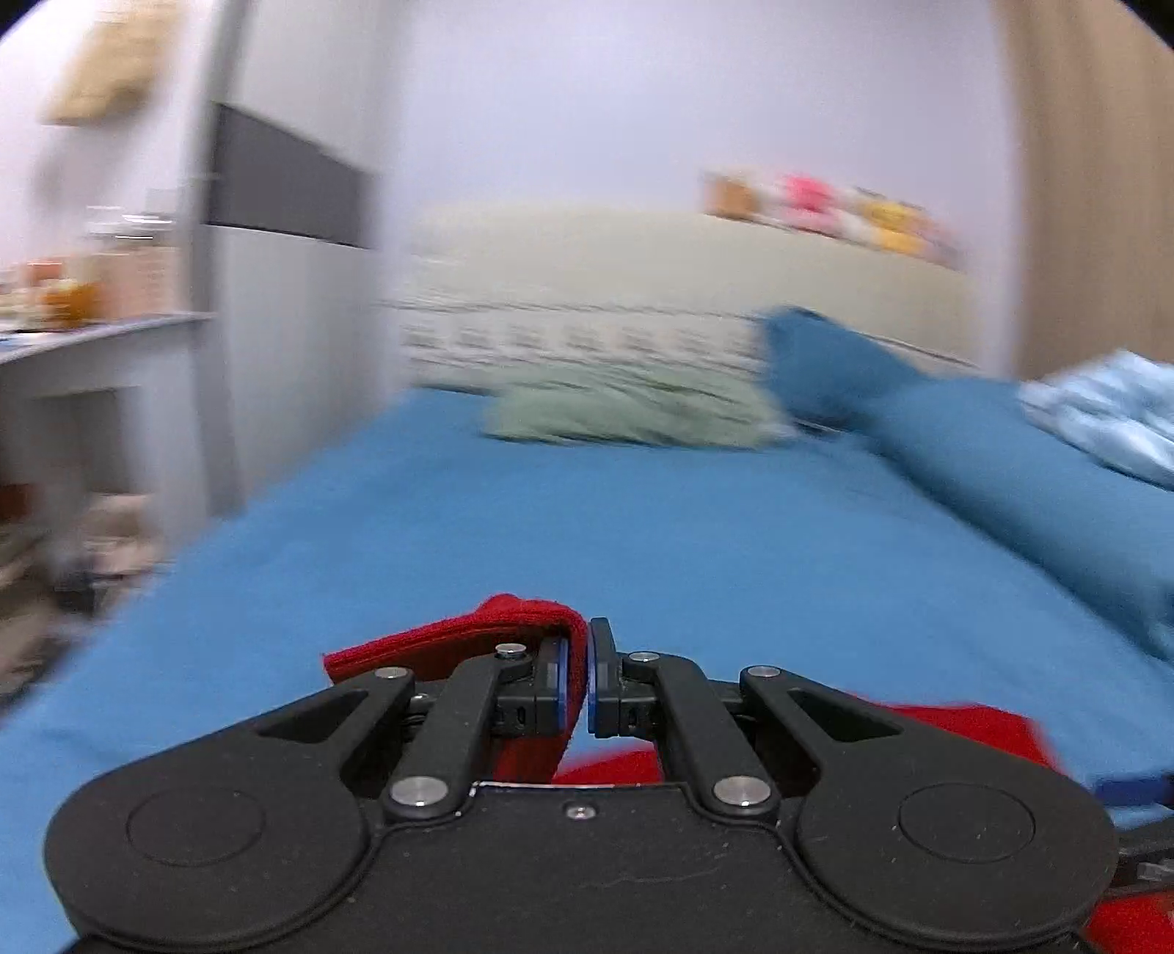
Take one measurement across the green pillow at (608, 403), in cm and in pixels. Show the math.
Physical size ≈ 63.7 cm
Edge pixels: (495, 400), (776, 408)
Size in the image = sqrt((776 - 495)^2 + (408 - 400)^2) = 281 px
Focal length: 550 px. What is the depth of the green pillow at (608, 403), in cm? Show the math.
Depth = focal length * physical size / size in the image = 550 * 63.7 / 281 = 124.7 cm
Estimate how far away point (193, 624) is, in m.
0.419
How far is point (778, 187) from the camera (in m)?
1.375
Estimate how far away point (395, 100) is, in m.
1.325
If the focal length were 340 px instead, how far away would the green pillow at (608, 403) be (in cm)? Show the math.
Depth = focal length * physical size / size in the image = 340 * 63.7 / 281 = 77.1 cm
